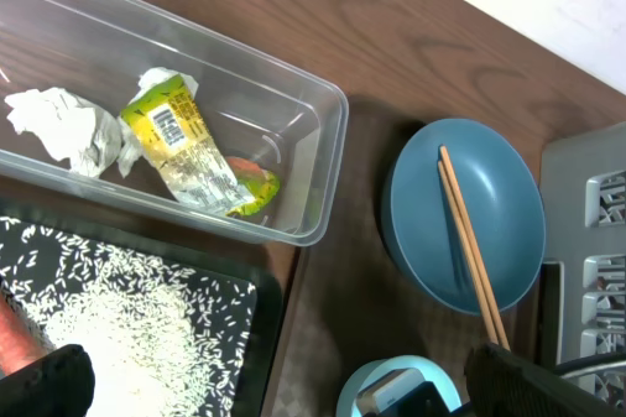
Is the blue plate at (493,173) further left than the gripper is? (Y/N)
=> N
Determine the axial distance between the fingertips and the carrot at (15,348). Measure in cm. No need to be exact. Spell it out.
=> fourteen centimetres
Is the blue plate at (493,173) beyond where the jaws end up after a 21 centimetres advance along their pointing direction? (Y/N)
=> Y
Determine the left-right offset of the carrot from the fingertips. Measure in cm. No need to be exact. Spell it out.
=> eighteen centimetres left
